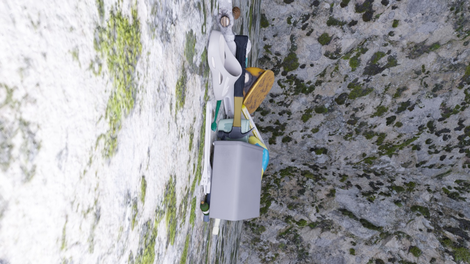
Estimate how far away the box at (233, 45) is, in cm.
117.0
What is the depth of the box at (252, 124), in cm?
132.1
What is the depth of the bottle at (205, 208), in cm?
96.8
